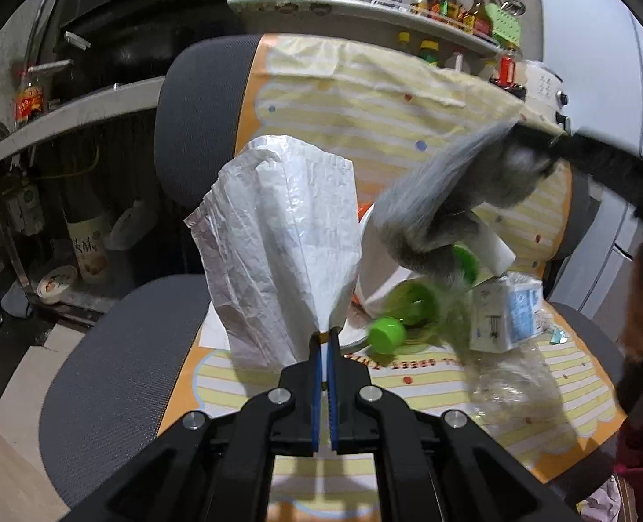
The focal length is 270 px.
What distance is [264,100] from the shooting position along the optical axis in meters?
0.30

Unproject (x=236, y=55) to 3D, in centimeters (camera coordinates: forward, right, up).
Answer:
(28.3, -11.6, 28.9)

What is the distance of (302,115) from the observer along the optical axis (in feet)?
1.01

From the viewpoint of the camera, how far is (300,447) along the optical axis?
61mm

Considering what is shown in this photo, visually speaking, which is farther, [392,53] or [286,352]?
[392,53]

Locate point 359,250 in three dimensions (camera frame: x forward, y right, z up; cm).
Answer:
(13.1, 1.9, 0.5)

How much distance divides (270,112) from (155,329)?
0.29 metres

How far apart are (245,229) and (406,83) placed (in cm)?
32.2

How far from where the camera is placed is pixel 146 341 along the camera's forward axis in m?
0.23

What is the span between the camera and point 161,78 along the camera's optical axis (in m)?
0.32

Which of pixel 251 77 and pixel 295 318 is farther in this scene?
pixel 251 77

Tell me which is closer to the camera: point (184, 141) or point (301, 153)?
point (301, 153)

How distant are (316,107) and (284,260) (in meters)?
0.28

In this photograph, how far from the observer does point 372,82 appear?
299mm

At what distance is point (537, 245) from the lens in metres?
0.38

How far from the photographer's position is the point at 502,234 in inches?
14.11

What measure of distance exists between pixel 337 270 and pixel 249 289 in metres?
0.04

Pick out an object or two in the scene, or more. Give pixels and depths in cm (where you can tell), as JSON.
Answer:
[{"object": "green plastic bottle", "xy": [404, 310], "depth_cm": 25.5}, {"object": "grey cloth", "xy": [436, 204]}, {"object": "bowl", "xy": [59, 283]}, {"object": "grey mesh office chair", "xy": [116, 376]}, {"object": "white cup", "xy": [377, 270], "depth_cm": 27.2}, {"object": "white plastic bag", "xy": [278, 253], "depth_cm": 11.5}]
